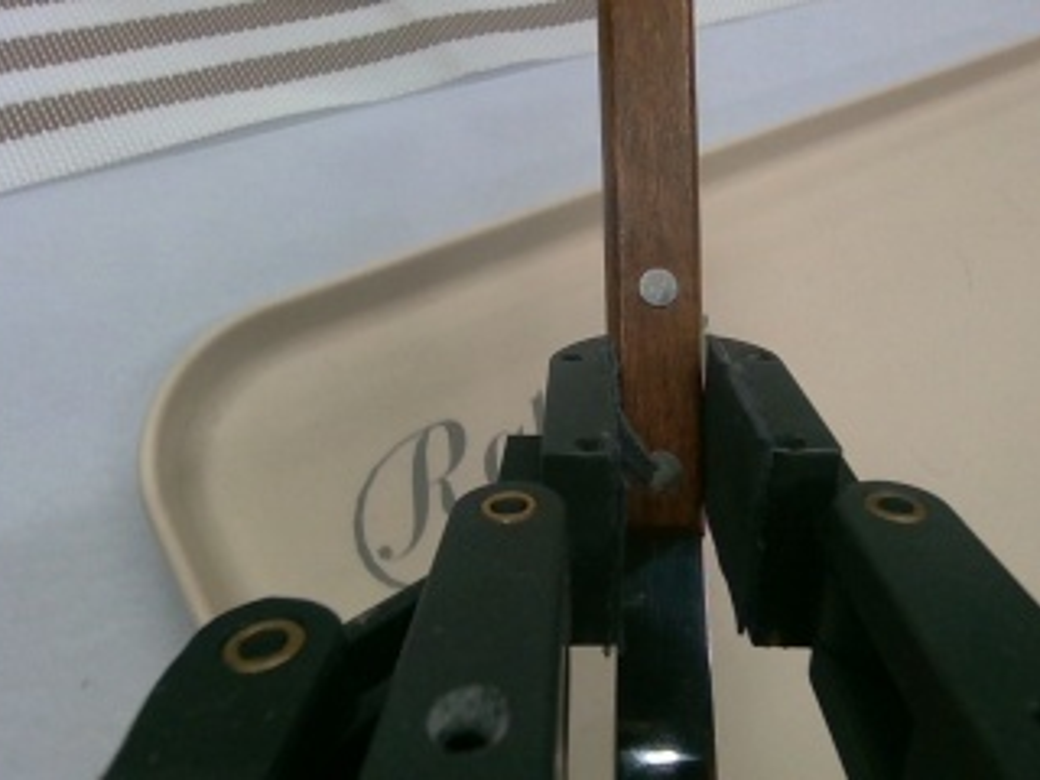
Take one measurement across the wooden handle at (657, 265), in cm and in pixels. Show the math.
Physical size ≈ 1.3 cm
Endpoints: (605, 267), (696, 265)
Size in pixels = √((696 - 605)² + (267 - 265)²) = 91 px
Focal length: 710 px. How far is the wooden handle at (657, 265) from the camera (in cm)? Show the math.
Depth = focal length · physical size / size in pixels = 710 · 1.3 / 91 = 10.1 cm
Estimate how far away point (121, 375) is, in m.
0.147
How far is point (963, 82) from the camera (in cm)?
25.8
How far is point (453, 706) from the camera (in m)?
0.049
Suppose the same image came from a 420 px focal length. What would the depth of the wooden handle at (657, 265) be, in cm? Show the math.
Depth = focal length · physical size / size in pixels = 420 · 1.3 / 91 = 6.0 cm
